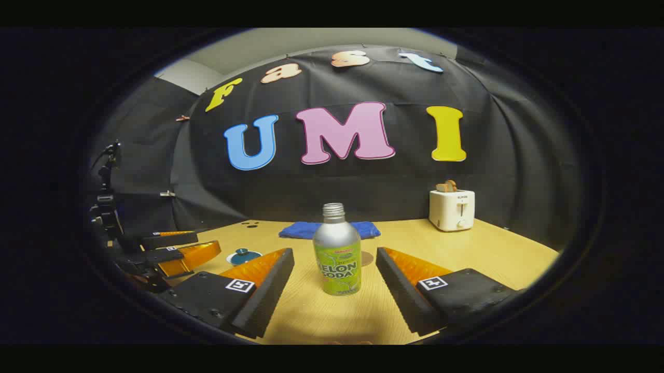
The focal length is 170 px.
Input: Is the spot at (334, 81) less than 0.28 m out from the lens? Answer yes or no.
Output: no
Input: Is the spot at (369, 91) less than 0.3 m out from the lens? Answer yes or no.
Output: no
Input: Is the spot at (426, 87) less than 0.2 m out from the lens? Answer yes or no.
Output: no
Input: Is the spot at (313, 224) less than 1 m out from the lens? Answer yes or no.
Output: yes
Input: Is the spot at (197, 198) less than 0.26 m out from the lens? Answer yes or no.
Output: no
